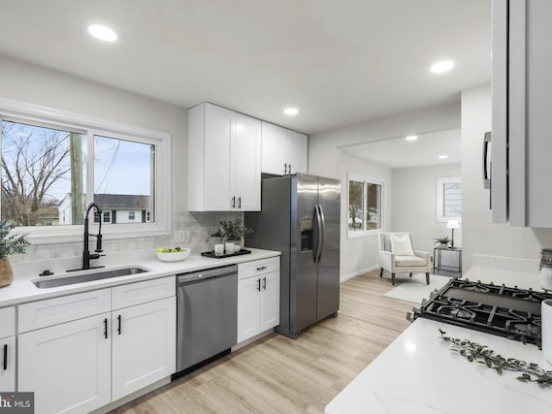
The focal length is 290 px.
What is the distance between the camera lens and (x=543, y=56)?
0.54 meters

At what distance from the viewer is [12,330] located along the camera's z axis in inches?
62.9

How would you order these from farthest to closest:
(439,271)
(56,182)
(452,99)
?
1. (439,271)
2. (452,99)
3. (56,182)

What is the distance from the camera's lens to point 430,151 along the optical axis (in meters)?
5.42

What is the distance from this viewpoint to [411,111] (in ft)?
10.7

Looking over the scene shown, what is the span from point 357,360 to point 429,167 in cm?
576

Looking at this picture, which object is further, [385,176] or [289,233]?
[385,176]

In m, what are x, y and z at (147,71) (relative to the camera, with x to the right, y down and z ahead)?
(-1.01, -1.08, 2.31)

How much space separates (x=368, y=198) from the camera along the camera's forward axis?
6617 mm

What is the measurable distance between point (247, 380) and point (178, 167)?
6.98ft

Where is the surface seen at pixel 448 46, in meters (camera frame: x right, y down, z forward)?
(1.17, -1.09, 1.96)

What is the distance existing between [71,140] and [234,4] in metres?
1.86

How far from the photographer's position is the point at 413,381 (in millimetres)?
830

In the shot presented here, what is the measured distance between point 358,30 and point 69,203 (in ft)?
8.50

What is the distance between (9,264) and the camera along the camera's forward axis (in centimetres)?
186

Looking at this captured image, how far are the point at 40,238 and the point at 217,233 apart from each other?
1524 millimetres

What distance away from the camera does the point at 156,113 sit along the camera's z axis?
9.59 feet

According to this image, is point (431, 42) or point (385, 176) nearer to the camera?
point (431, 42)

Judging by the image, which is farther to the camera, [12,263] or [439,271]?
[439,271]

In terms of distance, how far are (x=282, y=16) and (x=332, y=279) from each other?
9.46 ft

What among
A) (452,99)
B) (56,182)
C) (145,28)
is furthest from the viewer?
(452,99)

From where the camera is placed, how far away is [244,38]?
189 cm

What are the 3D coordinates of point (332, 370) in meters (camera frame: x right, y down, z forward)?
(0.48, 1.40, 2.48)
